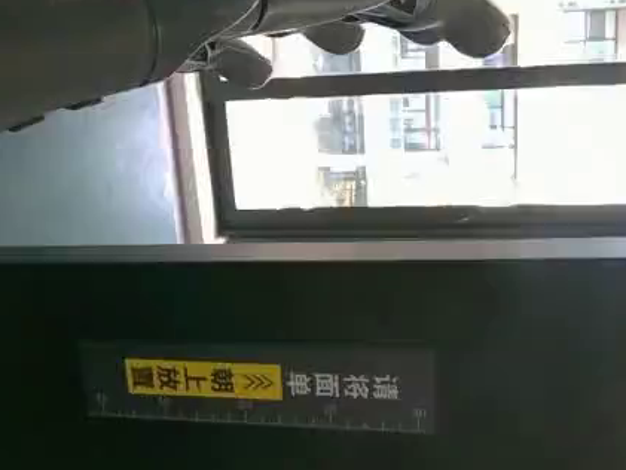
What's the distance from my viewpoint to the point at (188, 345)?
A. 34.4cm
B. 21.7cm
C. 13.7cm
A.
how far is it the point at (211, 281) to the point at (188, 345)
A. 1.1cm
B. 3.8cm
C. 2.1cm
B.
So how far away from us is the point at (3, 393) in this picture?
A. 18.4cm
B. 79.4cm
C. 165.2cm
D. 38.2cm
D.
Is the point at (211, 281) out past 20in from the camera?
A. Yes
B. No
B.
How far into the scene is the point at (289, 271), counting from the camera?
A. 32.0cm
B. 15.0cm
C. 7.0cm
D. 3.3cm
A.
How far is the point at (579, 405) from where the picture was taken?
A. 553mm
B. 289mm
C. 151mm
B.
